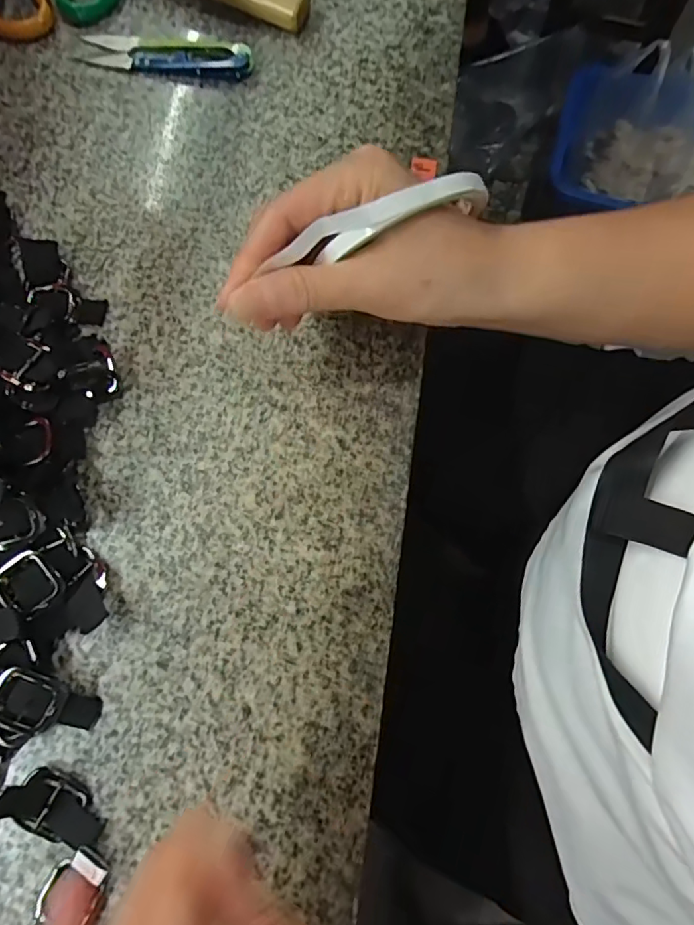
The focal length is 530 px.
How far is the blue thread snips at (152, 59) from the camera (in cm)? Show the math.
Edges: (73, 56), (251, 71)
Actual span ≈ 11.8 cm
Span in pixels = √((251 − 73)² + (71 − 56)²) = 179 px
Depth = focal length × actual span / span in pixels = 530 × 11.8 / 179 = 34.9 cm
